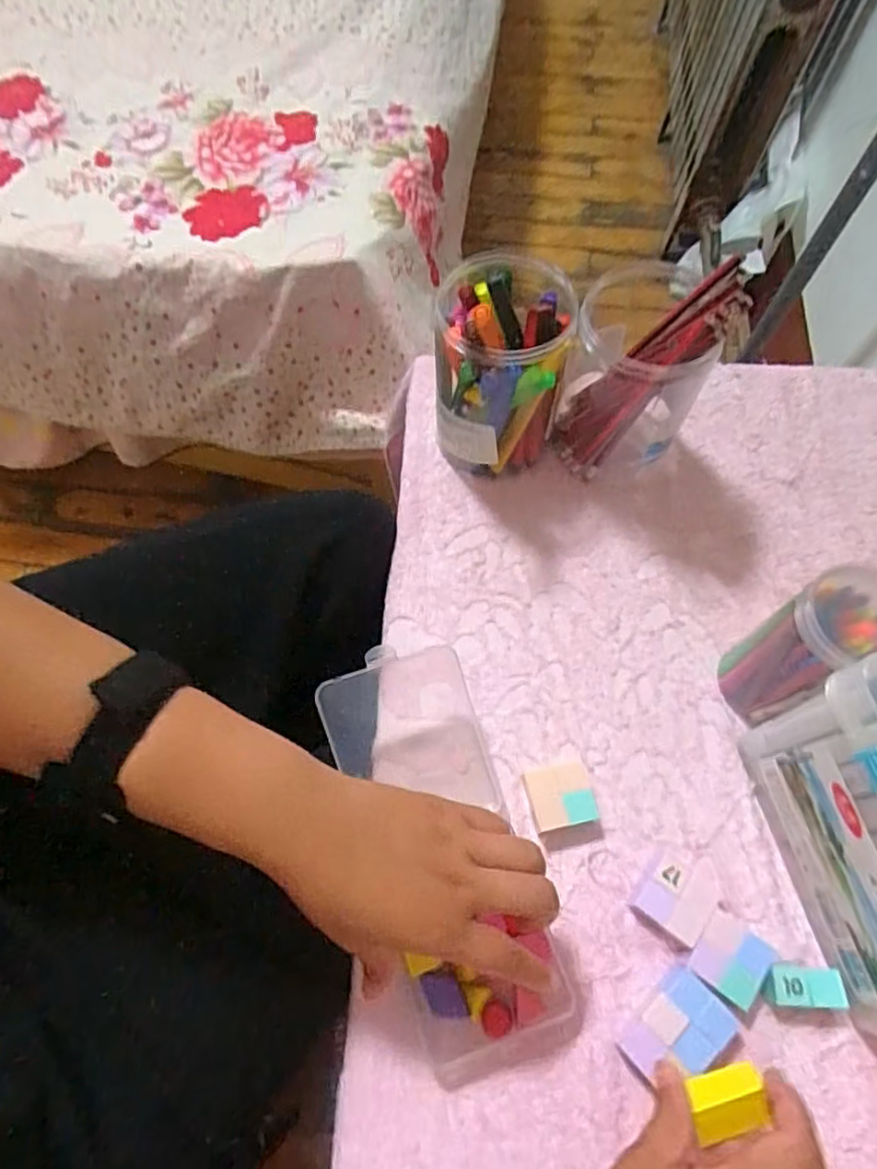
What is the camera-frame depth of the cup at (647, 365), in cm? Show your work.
Edges: (678, 266), (581, 472)
Actual size parallel to the image plane ≈ 17.5 cm
Size in pixels = √((678 - 581)² + (472 - 266)²) = 228 px
Focal length ≈ 660 px
Distance from the camera = focal length × actual size / size in pixels = 660 × 17.5 / 228 = 50.7 cm
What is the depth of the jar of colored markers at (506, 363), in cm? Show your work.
Edges: (512, 252), (493, 476)
Actual size parallel to the image plane ≈ 17.1 cm
Size in pixels = √((512 - 493)² + (476 - 252)²) = 225 px
Distance from the camera = focal length × actual size / size in pixels = 660 × 17.1 / 225 = 50.2 cm
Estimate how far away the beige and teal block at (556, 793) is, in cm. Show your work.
Edges: (552, 763), (568, 828)
Actual size parallel to the image plane ≈ 4.5 cm
Size in pixels = √((568 - 552)² + (828 - 763)²) = 67 px
Distance from the camera = focal length × actual size / size in pixels = 660 × 4.5 / 67 = 44.3 cm
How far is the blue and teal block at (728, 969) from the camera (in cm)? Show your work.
Edges: (700, 936), (763, 986)
Actual size parallel to the image plane ≈ 4.9 cm
Size in pixels = √((763 - 700)² + (986 - 936)²) = 80 px
Distance from the camera = focal length × actual size / size in pixels = 660 × 4.9 / 80 = 40.4 cm
